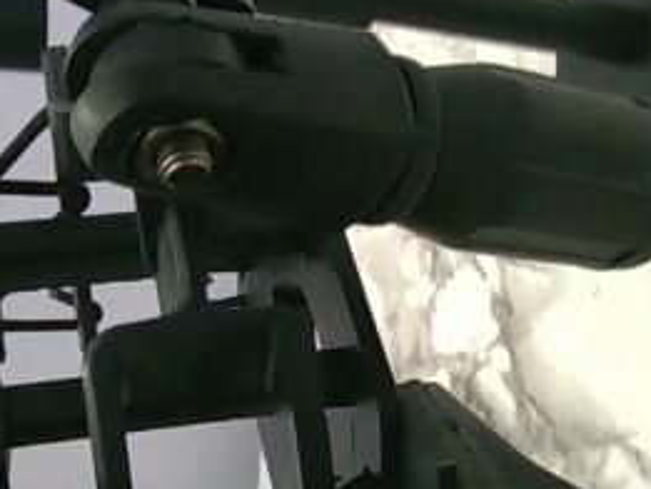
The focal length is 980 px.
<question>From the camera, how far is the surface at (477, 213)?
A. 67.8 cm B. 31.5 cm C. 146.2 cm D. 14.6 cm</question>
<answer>D.</answer>
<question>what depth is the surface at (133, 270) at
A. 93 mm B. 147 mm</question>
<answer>B.</answer>
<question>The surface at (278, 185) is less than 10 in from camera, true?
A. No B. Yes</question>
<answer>B.</answer>
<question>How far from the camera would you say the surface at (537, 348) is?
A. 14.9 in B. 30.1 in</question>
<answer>A.</answer>
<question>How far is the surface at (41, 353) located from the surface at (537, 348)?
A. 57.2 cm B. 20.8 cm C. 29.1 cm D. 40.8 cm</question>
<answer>D.</answer>
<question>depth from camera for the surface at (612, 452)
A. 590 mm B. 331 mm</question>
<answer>B.</answer>
